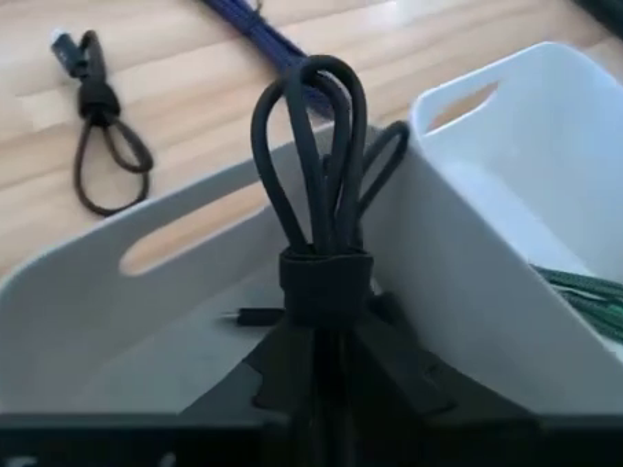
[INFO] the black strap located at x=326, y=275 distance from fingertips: 0.9 in
